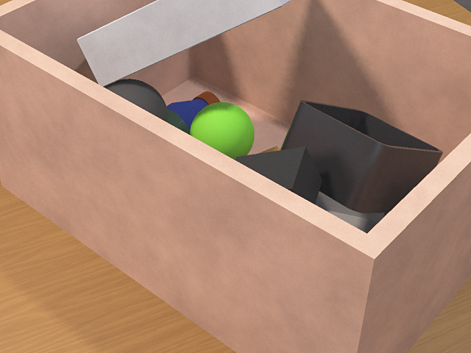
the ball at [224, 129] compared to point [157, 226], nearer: point [157, 226]
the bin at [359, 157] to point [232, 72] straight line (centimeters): 29.5
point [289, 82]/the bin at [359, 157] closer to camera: bin at [359, 157]
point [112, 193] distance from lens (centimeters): 59.2
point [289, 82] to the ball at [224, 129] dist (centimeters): 12.8
